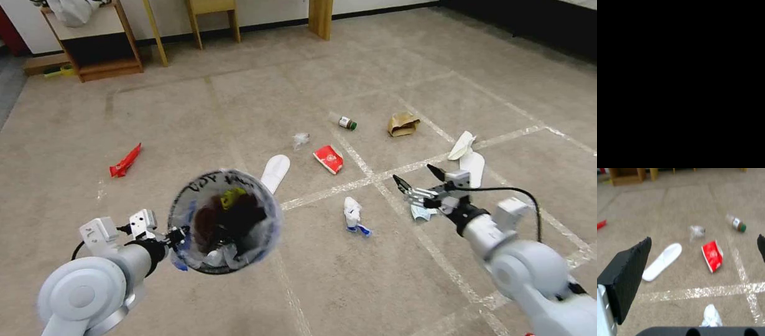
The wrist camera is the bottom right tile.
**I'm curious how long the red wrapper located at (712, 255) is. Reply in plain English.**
Somewhere around 152 millimetres.

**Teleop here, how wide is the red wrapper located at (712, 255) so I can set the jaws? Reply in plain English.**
I'd say 102 millimetres.

